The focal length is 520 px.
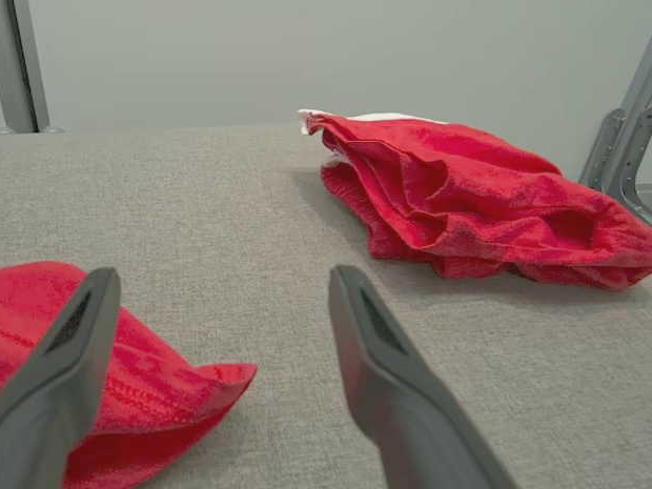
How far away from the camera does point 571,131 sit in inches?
40.21

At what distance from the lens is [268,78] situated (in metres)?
0.791

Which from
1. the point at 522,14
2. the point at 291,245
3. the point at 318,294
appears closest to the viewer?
the point at 318,294

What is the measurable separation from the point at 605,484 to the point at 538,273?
0.359 ft

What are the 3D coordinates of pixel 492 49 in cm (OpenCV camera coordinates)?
(25.6, -30.7, 88.1)

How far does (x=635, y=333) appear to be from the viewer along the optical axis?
0.962 feet

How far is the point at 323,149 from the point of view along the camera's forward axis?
1.414 feet

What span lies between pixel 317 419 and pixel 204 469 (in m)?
0.049

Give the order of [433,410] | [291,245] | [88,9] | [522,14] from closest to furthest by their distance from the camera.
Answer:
[433,410] → [291,245] → [88,9] → [522,14]

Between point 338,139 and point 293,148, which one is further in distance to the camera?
point 293,148

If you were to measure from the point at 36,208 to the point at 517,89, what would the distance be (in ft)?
2.760

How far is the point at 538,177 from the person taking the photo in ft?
0.951

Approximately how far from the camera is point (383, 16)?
2.604 ft

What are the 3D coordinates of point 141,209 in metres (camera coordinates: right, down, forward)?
(-0.115, -0.022, 0.310)

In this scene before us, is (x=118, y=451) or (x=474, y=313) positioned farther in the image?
(x=474, y=313)

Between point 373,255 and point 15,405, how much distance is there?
24.3cm

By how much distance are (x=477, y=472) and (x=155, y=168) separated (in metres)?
0.336

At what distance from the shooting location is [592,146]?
105.7cm

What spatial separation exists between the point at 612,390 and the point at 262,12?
65.7 centimetres

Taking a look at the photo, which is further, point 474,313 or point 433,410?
point 474,313

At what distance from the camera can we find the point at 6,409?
65 millimetres

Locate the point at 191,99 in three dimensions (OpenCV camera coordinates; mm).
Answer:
(-204, -223, 770)

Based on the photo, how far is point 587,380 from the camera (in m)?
0.257
